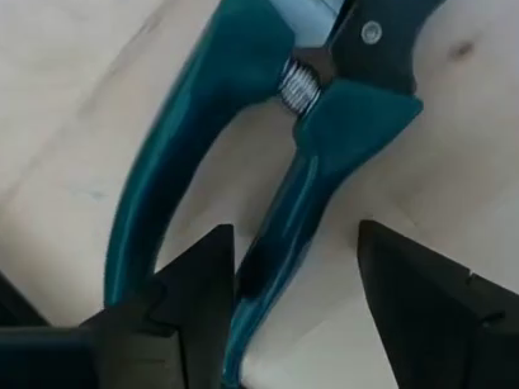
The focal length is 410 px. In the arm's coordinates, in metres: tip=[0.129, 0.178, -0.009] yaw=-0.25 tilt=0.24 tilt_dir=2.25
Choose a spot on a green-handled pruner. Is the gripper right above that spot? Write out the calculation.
Green-handled pruner: at (338, 133)
Where the gripper would land: (292, 236)
Gap right in the image ≈ 0.011 m
Gap up in the image ≈ 0.030 m
Image right, in the arm's axes = (cos(yaw), sin(yaw)) = (cos(-0.25), sin(-0.25)) = (0.969, -0.247)
Image up, in the arm's axes = (-sin(yaw), cos(yaw)) = (0.247, 0.969)
Move = gap right × image right + gap up × image up = 0.011 × (0.969, -0.247) + 0.030 × (0.247, 0.969) = (0.018, 0.026) m
Goal = tip + move = (0.129, 0.178) + (0.018, 0.026) = (0.147, 0.204) m
Distance to move = √(0.018² + 0.026²) = 0.032 m
Lined up (within 0.02 m)? 0.032 ≥ 0.02, so no
